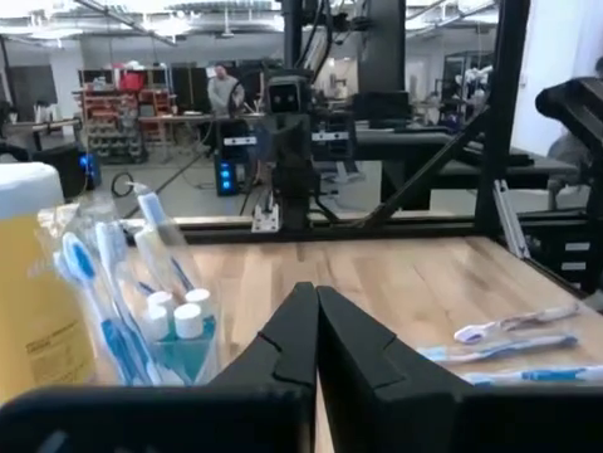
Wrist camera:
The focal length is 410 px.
The point at (449, 193) is at a depth of 34.5 inches.
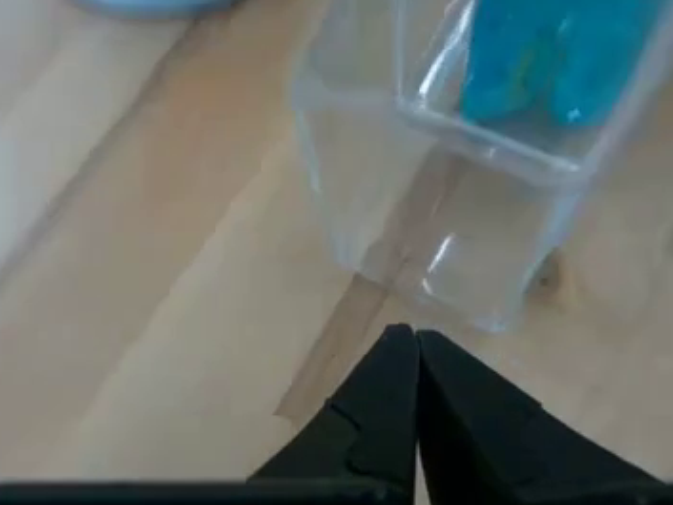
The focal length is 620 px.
The point at (317, 141) is at a depth of 7.8 inches.
